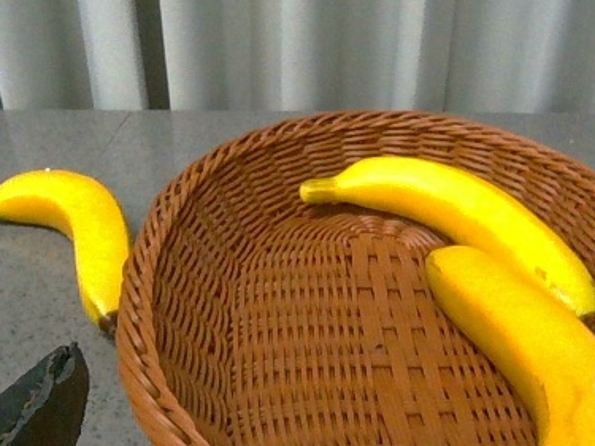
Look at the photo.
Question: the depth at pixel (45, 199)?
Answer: Roughly 409 millimetres.

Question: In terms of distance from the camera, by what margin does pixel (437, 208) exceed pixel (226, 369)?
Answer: Depth difference is 91 millimetres.

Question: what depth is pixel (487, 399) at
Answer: About 290 millimetres from the camera.

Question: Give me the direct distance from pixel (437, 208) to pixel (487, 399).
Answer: About 133 millimetres.

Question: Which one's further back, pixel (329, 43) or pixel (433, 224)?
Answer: Probably pixel (329, 43).

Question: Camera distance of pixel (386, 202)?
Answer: Roughly 408 millimetres from the viewpoint.

